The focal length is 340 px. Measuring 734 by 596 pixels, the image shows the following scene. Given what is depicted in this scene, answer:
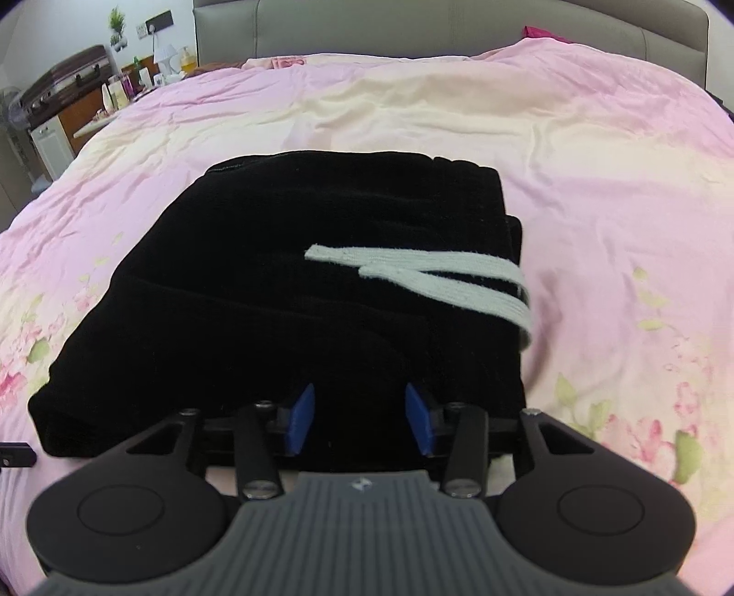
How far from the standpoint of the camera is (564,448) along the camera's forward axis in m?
0.07

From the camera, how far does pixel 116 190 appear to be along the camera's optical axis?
446 mm

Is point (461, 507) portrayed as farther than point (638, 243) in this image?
No

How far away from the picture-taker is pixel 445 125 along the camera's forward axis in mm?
415

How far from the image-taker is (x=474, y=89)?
1.379 feet

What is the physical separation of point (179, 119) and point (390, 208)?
2.251 ft

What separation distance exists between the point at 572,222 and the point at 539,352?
168 millimetres

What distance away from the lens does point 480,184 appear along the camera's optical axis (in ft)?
0.64

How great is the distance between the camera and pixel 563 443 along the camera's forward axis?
72 millimetres

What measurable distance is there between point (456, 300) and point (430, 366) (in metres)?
0.03

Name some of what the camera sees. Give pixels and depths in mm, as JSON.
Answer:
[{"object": "nightstand", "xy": [95, 124], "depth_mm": 1013}, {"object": "black pants", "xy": [293, 293], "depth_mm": 178}, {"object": "headboard", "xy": [450, 27], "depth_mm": 722}, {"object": "pale drawstring", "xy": [440, 274], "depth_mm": 167}, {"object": "bed", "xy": [573, 151], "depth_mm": 372}]

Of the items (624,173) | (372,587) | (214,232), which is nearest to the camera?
(372,587)

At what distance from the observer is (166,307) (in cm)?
18.2

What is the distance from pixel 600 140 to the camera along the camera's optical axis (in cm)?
38.5

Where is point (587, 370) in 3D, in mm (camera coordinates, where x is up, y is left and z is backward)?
(-42, -158, -198)

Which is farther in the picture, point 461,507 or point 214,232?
point 214,232

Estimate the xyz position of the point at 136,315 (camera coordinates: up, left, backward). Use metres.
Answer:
(-0.004, 0.135, -0.180)

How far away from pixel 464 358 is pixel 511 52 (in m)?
0.74
